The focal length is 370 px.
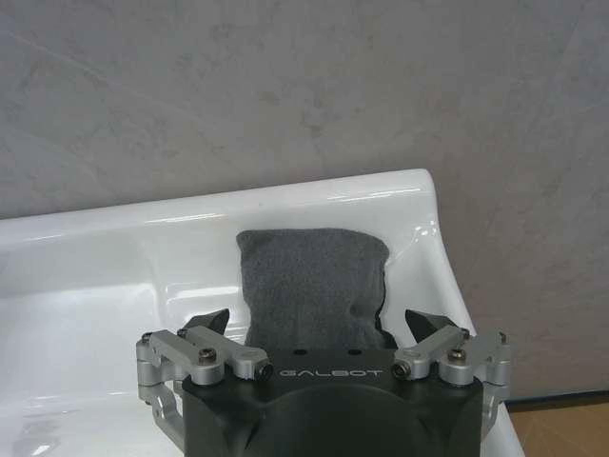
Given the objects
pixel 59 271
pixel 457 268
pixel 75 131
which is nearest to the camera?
pixel 75 131

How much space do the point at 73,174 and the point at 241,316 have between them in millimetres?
158

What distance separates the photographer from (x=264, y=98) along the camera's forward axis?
0.230 m

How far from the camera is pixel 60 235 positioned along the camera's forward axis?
27.3cm

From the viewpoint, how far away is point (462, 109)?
248 mm

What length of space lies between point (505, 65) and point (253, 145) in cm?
16.8

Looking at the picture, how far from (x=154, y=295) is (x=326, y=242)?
0.156 meters

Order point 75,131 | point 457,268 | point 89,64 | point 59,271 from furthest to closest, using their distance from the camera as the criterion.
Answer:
1. point 457,268
2. point 59,271
3. point 75,131
4. point 89,64

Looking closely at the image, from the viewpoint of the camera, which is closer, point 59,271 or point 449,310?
point 449,310

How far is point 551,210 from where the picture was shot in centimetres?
33.9

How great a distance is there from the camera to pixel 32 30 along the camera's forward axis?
190 millimetres

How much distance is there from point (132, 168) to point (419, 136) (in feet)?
0.671

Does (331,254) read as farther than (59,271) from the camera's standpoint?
No

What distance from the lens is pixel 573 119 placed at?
0.261 m

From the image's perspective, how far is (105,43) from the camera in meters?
0.198

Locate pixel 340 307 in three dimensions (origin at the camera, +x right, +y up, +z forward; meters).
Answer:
(0.026, -0.047, 0.228)

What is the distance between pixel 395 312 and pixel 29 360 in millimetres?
281

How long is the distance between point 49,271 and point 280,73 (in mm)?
241

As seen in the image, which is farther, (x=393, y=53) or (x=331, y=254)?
(x=331, y=254)

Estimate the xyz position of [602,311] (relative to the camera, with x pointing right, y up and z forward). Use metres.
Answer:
(0.432, -0.112, 0.518)

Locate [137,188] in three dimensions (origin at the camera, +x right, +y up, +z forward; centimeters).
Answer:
(-12.0, 3.3, 27.6)

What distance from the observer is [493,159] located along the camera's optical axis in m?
0.285

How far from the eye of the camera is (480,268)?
15.94 inches
